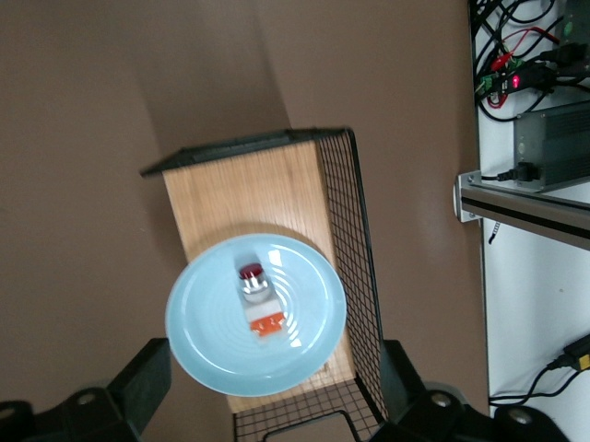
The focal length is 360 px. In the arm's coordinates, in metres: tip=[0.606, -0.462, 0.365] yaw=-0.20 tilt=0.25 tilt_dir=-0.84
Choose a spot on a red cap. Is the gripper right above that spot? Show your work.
Red cap: at (251, 271)
Spot straight below the gripper: (247, 243)
Error right in the picture ≈ 0.002 m
Error up in the picture ≈ -0.027 m
Picture right, in the arm's axes = (cos(yaw), sin(yaw)) = (cos(-0.20), sin(-0.20)) = (0.980, -0.199)
Picture up, in the arm's axes = (-sin(yaw), cos(yaw)) = (0.199, 0.980)
Move = error right × picture right + error up × picture up = 0.002 × (0.980, -0.199) + (-0.027) × (0.199, 0.980) = (-0.003, -0.027) m
Goal = tip + move = (0.606, -0.462) + (-0.003, -0.027) = (0.603, -0.489) m
Length of the move = √((-0.003)² + (-0.027)²) = 0.027 m
Lined up (within 0.02 m)? 0.027 ≥ 0.02, so no
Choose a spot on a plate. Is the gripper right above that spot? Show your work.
Plate: at (214, 344)
Spot straight below the gripper: (247, 243)
Error right in the picture ≈ -0.041 m
Error up in the picture ≈ -0.110 m
Picture right, in the arm's axes = (cos(yaw), sin(yaw)) = (cos(-0.20), sin(-0.20)) = (0.980, -0.199)
Picture up, in the arm's axes = (-sin(yaw), cos(yaw)) = (0.199, 0.980)
Move = error right × picture right + error up × picture up = -0.041 × (0.980, -0.199) + (-0.110) × (0.199, 0.980) = (-0.062, -0.100) m
Goal = tip + move = (0.606, -0.462) + (-0.062, -0.100) = (0.544, -0.562) m
Length of the move = √((-0.062)² + (-0.100)²) = 0.118 m
Lined up (within 0.02 m)? 0.118 ≥ 0.02, so no
